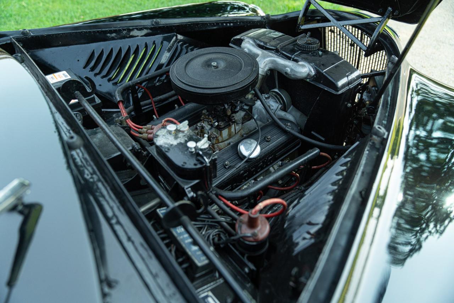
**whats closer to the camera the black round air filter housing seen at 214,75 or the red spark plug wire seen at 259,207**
The red spark plug wire

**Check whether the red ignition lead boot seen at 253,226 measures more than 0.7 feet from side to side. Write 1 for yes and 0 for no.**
0

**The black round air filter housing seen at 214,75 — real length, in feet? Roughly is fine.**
1 foot

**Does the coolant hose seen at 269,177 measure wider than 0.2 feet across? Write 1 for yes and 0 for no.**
0

